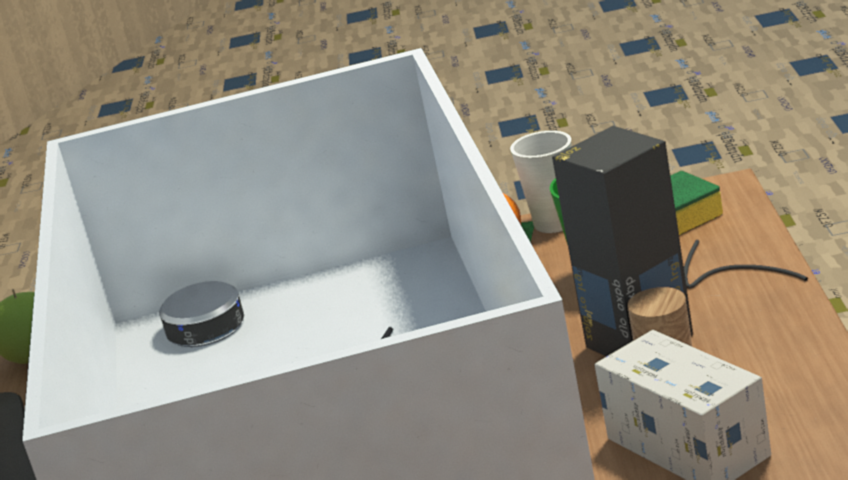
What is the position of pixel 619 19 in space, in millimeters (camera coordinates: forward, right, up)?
(4604, 539, 608)

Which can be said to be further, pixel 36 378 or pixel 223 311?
pixel 223 311

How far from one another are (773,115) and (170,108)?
1.730 meters

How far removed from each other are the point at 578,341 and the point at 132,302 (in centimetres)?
51.0

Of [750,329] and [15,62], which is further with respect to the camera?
[15,62]

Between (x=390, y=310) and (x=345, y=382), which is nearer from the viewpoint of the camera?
(x=345, y=382)

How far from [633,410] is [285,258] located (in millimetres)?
552

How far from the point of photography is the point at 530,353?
48.53 inches

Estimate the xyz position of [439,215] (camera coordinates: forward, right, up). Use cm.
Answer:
(182.8, 1.7, 2.7)

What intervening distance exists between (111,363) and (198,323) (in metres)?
0.096

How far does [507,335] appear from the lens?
1223 mm

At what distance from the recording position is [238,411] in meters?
1.210

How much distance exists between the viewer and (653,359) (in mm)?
1394

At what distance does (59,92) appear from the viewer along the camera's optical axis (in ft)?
16.053

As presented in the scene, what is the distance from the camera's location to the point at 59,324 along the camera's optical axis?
4.664 feet

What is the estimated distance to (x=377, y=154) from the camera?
5.858ft

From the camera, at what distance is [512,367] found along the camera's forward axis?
123.5 centimetres
